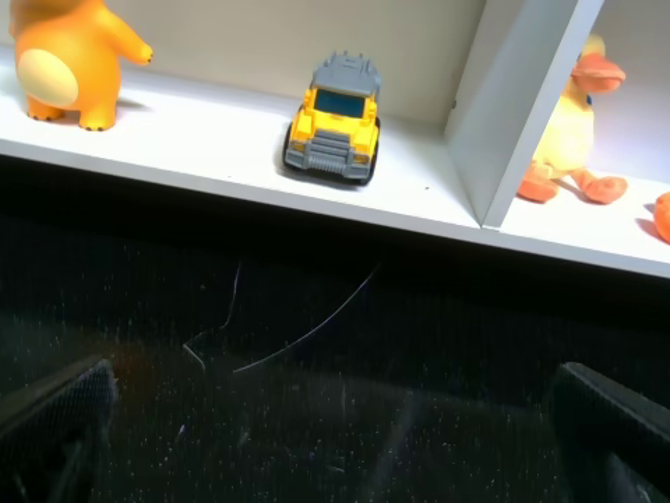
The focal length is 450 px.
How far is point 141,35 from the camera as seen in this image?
419 mm

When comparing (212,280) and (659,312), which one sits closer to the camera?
(212,280)

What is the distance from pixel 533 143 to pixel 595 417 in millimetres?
226

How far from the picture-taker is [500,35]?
33.8cm

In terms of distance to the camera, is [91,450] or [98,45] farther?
[98,45]

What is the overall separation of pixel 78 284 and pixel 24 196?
0.14m

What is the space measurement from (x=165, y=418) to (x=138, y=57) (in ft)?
0.80

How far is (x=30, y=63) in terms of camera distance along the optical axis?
0.28 m

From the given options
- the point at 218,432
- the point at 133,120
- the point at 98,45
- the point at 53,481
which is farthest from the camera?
the point at 133,120

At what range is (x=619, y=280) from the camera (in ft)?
1.60

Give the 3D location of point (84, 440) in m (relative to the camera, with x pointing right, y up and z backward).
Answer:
(-0.048, -0.037, -0.083)

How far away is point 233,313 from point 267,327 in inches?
1.08

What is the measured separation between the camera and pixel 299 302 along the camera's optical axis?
0.36m

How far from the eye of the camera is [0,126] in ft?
0.96

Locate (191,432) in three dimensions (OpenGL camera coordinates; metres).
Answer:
(-0.080, -0.100, -0.245)

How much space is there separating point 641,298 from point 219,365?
1.380 ft

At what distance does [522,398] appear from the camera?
0.32 metres

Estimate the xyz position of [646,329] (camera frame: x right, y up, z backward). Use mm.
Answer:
(280, -70, -424)

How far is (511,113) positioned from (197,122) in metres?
0.23

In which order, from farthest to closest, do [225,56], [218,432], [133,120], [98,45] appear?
[225,56] > [133,120] > [98,45] > [218,432]

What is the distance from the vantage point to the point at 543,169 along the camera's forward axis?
35.2 centimetres

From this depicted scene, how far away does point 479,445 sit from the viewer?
0.28 meters
